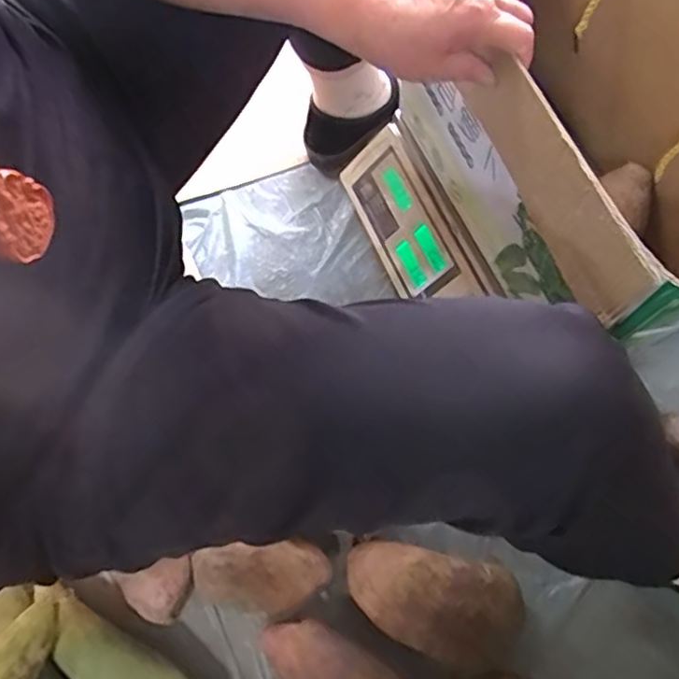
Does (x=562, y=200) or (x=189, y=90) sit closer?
(x=562, y=200)

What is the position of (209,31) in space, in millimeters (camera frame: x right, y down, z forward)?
(-111, -265, 522)

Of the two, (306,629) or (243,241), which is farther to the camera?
(243,241)

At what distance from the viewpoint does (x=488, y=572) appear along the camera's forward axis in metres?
0.58

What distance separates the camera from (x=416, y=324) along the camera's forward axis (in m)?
0.31

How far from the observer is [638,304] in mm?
373

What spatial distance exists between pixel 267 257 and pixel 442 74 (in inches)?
16.42

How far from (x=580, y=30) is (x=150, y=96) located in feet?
1.24

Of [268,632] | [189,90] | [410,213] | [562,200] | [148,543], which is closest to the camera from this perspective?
[148,543]

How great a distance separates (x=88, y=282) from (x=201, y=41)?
29.9 cm

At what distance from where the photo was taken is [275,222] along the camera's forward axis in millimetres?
782

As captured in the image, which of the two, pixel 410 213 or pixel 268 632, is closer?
pixel 268 632

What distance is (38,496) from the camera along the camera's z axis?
32.8 centimetres

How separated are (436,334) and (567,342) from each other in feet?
0.20

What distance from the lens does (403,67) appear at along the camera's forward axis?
1.284ft

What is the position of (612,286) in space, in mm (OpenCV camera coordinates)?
(174, -34, 386)

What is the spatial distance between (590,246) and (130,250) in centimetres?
28.1

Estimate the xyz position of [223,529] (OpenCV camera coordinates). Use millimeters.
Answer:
(-58, 94, 329)

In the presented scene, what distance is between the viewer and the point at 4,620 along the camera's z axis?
625 millimetres

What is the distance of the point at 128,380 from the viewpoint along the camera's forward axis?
1.112 feet

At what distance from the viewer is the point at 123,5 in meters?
0.51

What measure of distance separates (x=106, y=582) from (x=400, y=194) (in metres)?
0.51

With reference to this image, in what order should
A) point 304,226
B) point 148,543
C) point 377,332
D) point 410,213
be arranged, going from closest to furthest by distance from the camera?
1. point 377,332
2. point 148,543
3. point 410,213
4. point 304,226
